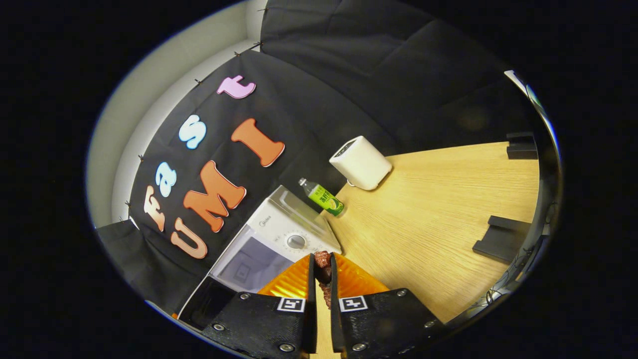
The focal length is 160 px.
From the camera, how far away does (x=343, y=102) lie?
80.2 centimetres

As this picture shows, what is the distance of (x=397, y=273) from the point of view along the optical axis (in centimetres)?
19.6

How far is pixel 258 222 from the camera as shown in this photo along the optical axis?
0.310 m

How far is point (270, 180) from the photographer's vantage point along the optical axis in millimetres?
790

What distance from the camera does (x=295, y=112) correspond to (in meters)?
0.785

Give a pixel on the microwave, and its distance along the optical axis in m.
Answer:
(284,239), 0.321 m

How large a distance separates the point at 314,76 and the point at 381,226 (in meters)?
0.972

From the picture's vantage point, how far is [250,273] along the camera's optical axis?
0.514 meters

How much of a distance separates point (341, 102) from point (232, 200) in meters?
0.858

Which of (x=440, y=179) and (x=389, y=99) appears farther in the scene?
(x=389, y=99)

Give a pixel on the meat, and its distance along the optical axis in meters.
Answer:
[323,262], 0.115 meters

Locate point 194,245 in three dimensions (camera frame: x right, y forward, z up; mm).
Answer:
(-830, 735, -465)

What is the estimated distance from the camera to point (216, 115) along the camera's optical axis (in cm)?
71.6

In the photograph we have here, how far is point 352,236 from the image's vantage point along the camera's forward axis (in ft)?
1.310

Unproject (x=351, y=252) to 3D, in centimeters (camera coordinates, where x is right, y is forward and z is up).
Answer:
(7.5, 34.7, -18.9)

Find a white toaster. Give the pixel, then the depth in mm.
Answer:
(360, 163), 453 mm

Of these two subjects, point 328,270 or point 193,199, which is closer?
point 328,270

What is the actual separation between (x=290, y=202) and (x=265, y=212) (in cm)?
12.7

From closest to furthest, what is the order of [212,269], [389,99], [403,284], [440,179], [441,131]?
[403,284] → [440,179] → [212,269] → [441,131] → [389,99]

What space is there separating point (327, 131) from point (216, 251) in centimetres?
105.8

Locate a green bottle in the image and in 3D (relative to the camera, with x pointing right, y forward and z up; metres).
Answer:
(324, 197), at (0.013, 0.536, -0.055)
